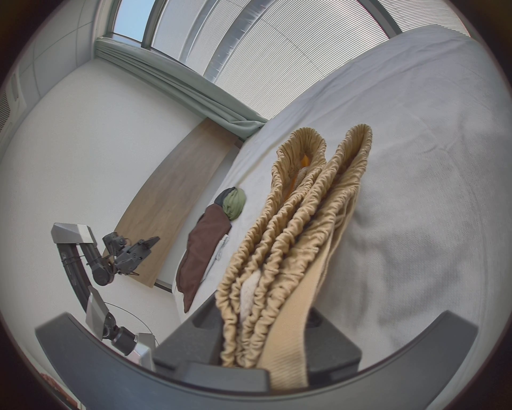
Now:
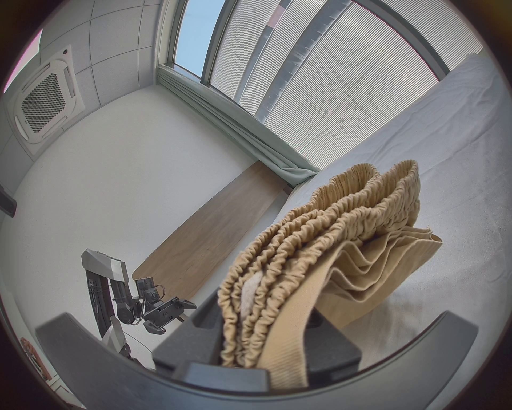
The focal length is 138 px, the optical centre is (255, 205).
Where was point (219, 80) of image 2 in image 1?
[162, 42]
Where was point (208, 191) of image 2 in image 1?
[158, 154]
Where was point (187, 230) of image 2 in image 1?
[144, 196]
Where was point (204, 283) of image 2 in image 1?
[171, 244]
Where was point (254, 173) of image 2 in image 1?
[203, 131]
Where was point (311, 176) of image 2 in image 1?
[259, 126]
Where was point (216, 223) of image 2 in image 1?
[171, 183]
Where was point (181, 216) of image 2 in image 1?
[136, 184]
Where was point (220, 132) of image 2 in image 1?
[165, 94]
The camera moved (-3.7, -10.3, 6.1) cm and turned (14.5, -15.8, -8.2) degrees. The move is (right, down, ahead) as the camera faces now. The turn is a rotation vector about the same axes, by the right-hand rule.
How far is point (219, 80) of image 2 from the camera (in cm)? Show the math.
Match in image 1: (162, 42)
Lens distortion: too large to triangulate
Depth by eye ≈ 113.3 cm
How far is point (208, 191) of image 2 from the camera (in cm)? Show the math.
Match in image 1: (158, 154)
Lens distortion: too large to triangulate
Depth by eye ≈ 109.4 cm
